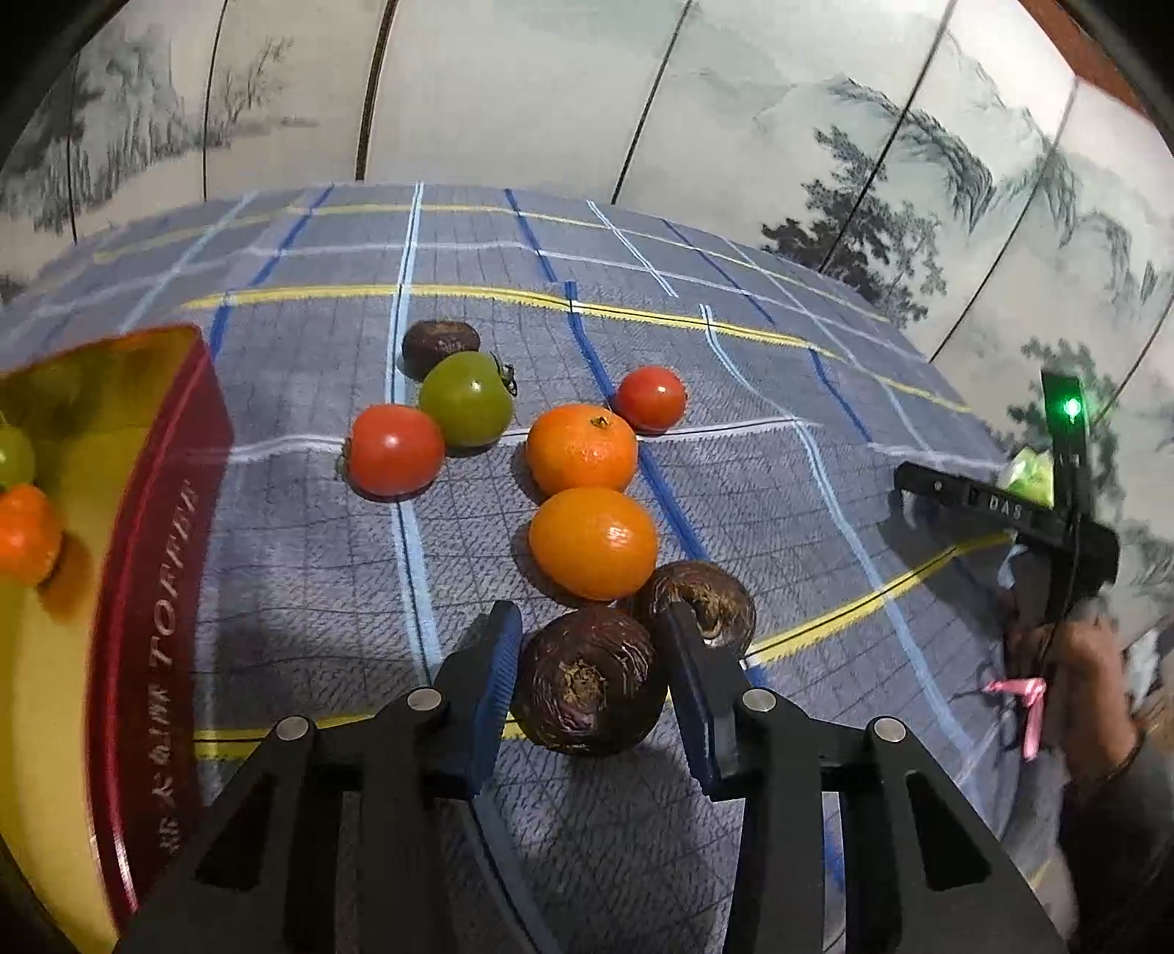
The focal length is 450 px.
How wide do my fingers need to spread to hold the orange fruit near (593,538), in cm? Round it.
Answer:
Approx. 4 centimetres.
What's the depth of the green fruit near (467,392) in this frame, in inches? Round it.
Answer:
Approx. 6 inches.
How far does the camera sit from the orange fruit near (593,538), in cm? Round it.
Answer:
Approx. 13 centimetres.
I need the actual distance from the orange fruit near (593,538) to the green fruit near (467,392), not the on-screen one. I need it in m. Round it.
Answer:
Approx. 0.07 metres.
